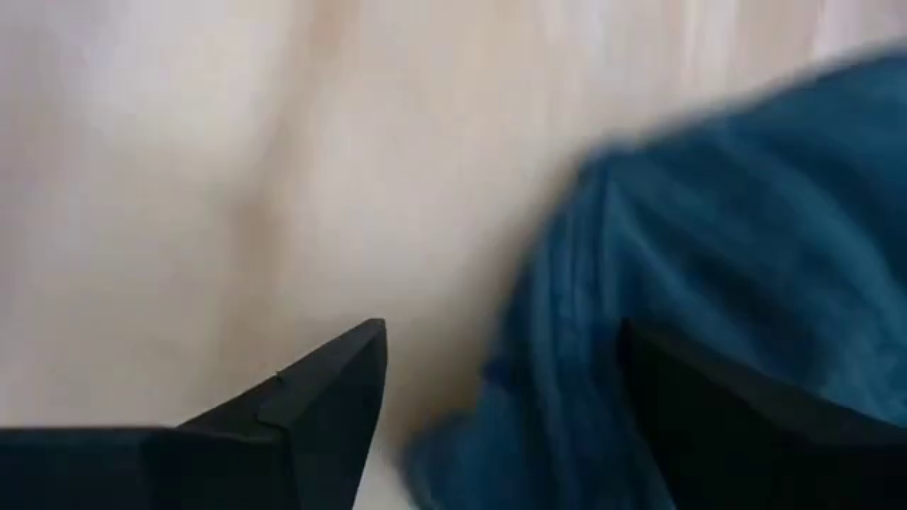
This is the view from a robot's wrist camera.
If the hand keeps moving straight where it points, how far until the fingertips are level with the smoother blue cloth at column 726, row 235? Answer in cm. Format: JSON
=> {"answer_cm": 2.7}
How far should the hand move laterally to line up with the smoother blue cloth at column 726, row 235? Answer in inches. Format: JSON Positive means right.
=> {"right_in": 2.6}
